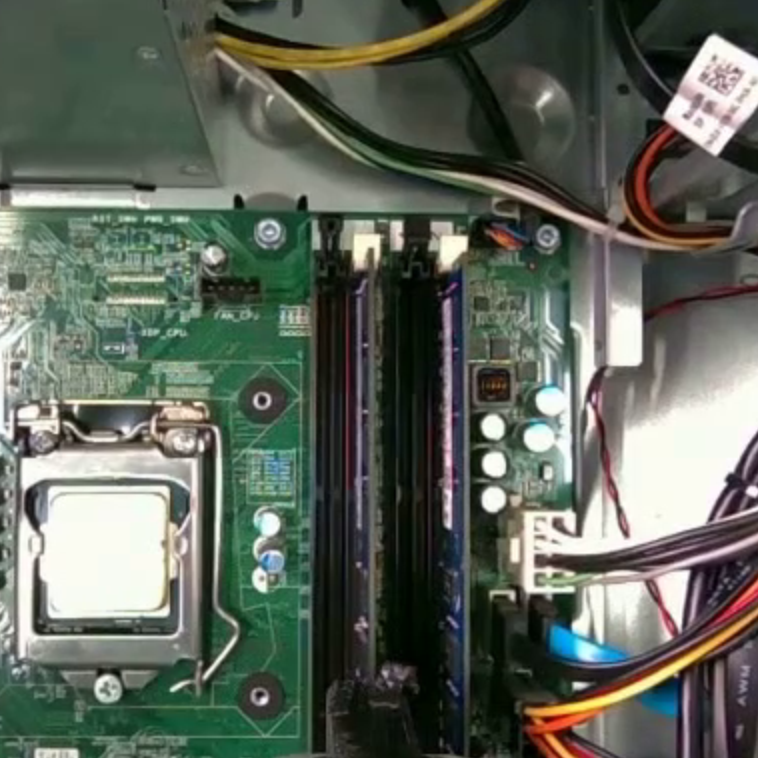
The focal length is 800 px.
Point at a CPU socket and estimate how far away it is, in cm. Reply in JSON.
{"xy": [115, 475], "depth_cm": 19.7}
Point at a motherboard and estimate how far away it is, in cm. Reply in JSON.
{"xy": [63, 495], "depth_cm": 19.6}
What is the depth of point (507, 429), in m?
0.198
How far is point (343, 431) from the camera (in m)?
0.201
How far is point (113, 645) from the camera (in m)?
0.196
